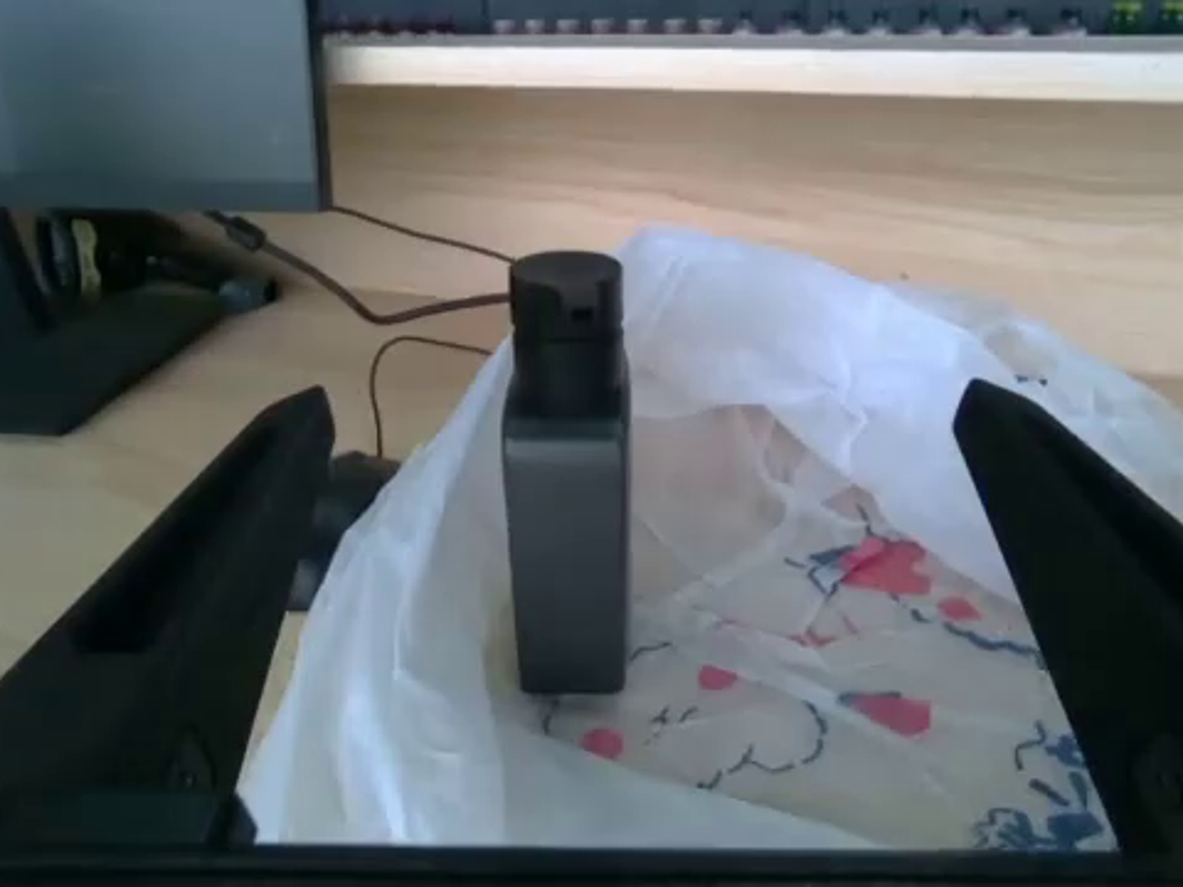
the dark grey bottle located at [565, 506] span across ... 0.035 m
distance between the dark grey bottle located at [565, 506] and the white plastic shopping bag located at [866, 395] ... 0.184 m
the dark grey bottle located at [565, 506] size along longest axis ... 0.142 m
